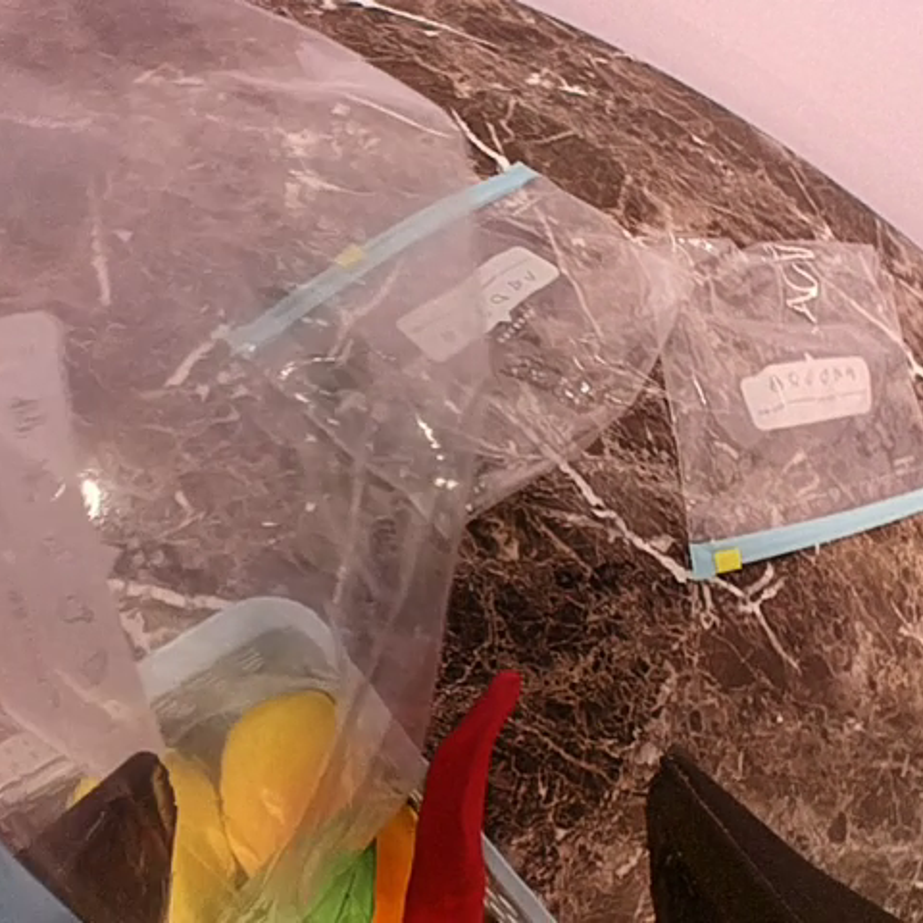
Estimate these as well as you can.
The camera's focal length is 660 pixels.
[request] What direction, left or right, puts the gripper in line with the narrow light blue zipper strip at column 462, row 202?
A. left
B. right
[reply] B
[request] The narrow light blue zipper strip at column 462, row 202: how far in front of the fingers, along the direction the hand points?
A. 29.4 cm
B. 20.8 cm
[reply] A
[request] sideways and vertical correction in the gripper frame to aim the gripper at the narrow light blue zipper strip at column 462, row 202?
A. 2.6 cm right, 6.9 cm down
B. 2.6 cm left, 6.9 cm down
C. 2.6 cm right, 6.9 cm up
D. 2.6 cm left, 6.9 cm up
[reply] C
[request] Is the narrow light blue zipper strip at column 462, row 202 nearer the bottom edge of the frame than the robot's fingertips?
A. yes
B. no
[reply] B
